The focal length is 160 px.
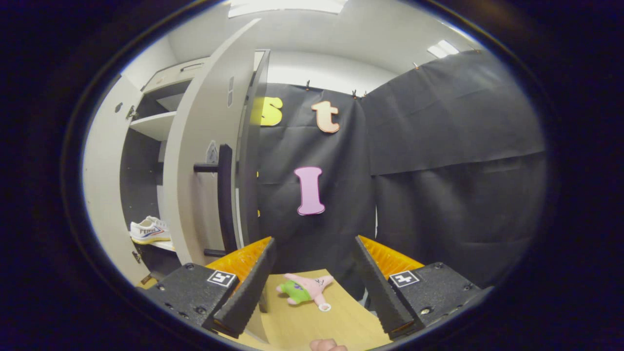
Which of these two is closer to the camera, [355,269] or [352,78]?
[355,269]

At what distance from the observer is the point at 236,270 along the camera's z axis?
0.268 ft

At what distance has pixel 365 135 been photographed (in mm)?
1011

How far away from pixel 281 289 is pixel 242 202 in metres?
0.533

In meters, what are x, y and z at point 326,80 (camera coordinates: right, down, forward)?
(0.113, -0.938, 1.052)

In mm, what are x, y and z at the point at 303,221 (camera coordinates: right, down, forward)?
(-51, 271, 864)

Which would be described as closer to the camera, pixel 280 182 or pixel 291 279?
pixel 291 279

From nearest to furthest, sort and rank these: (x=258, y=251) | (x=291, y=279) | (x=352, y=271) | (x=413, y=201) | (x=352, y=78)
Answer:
1. (x=258, y=251)
2. (x=291, y=279)
3. (x=413, y=201)
4. (x=352, y=271)
5. (x=352, y=78)

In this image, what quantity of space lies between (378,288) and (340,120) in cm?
109.4

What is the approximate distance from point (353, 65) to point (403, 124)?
1.106m

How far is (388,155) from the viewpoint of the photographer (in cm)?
85.7

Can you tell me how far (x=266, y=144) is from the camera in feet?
2.813

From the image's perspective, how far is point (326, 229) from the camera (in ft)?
2.971

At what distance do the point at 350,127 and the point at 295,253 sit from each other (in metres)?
0.999

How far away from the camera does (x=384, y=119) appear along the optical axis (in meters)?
0.861

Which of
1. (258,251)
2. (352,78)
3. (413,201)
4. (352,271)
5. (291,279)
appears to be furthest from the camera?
(352,78)

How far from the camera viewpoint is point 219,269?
0.076m

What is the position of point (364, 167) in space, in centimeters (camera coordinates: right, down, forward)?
(34.3, -8.9, 98.4)

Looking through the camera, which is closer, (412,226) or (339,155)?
(412,226)

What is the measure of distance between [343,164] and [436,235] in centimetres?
74.9

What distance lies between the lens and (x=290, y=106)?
933mm

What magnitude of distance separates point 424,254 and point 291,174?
948 mm

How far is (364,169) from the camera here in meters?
0.982
